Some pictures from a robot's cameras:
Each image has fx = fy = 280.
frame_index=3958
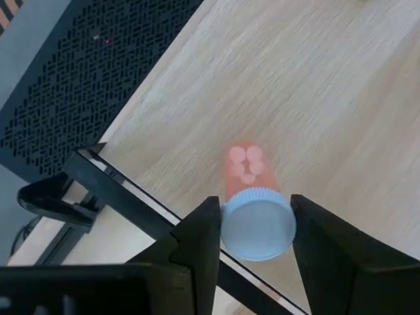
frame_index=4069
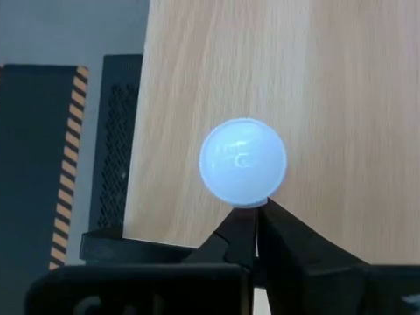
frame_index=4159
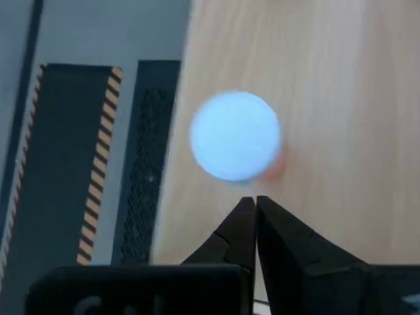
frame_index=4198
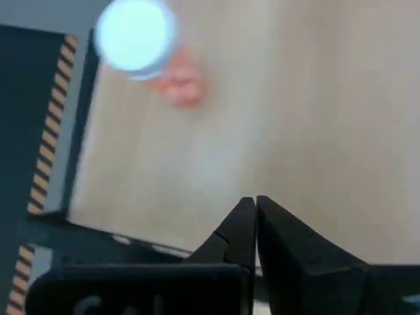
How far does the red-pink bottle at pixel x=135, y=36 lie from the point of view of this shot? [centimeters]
9.4 centimeters
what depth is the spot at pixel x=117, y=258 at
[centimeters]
12.4 centimeters
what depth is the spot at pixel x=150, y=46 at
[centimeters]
9.3 centimeters
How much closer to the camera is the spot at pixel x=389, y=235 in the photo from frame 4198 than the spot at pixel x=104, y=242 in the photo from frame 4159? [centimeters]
120.6 centimeters
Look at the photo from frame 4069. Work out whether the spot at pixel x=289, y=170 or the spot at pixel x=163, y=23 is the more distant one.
the spot at pixel x=163, y=23
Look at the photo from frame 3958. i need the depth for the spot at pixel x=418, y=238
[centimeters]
15.8 centimeters
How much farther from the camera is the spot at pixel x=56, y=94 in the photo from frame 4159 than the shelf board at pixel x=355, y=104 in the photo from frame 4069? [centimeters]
137.6 centimeters
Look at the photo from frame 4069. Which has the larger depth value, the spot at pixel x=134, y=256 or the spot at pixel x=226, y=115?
the spot at pixel x=226, y=115
